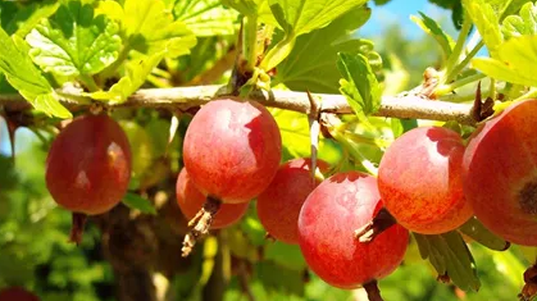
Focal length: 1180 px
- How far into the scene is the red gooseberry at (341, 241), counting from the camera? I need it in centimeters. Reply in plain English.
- 21.7 cm or so.
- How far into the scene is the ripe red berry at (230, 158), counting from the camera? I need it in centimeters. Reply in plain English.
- 22.5 cm or so.
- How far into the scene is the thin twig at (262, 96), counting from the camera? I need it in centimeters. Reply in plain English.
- 24.4 cm or so.
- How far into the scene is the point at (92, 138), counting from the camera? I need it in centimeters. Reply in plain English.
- 25.5 cm or so.
